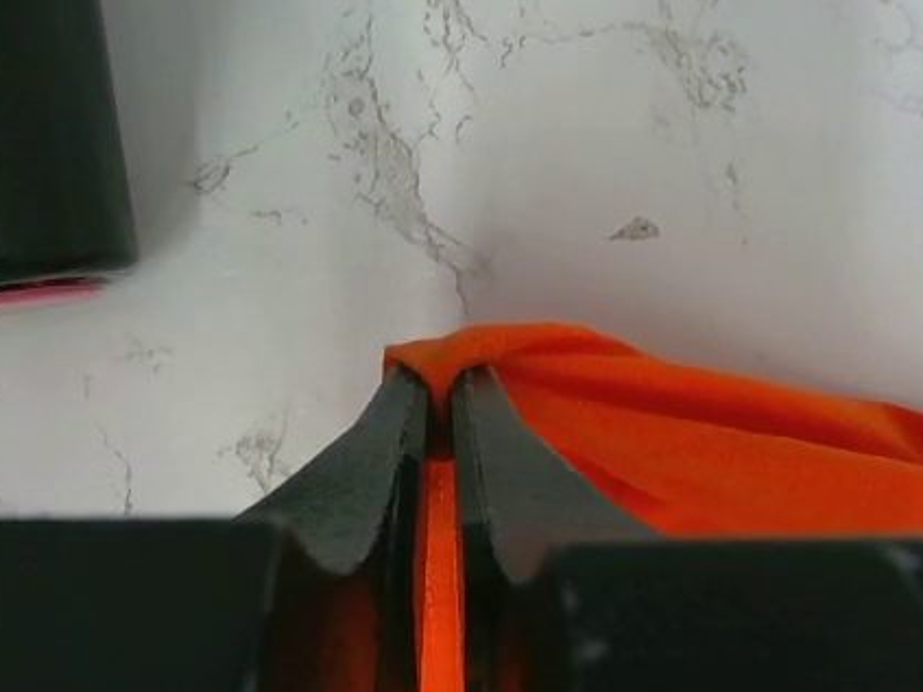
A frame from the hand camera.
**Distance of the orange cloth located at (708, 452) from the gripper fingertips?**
8.0 cm.

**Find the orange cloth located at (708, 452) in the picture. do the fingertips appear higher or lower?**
Higher.

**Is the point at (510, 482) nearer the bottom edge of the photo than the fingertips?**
Yes.

